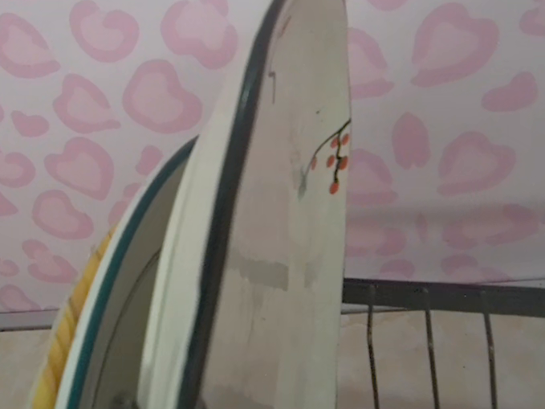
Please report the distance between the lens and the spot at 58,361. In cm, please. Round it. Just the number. 11
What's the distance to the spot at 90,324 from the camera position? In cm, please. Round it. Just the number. 11
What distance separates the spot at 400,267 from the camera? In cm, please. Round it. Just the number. 58
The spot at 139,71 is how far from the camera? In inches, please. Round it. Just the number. 17
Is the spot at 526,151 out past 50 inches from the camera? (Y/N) N.
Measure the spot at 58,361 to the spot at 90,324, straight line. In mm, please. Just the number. 12
